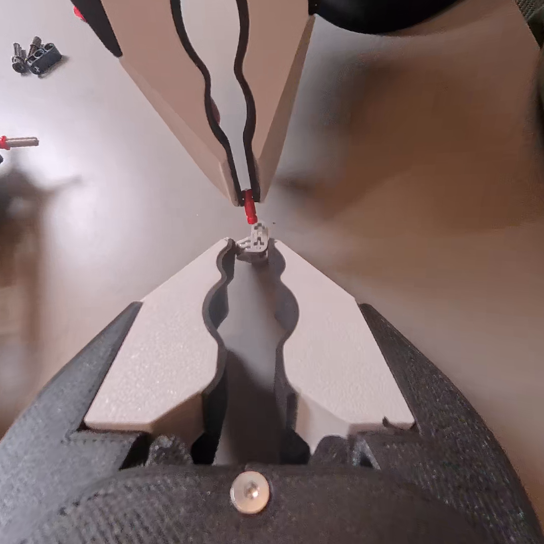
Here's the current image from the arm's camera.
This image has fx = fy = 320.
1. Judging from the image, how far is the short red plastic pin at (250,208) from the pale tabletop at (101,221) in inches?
About 3.6 inches.
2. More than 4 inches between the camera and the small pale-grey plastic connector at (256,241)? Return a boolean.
true
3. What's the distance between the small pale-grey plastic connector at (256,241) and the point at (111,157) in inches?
Close to 4.3 inches.
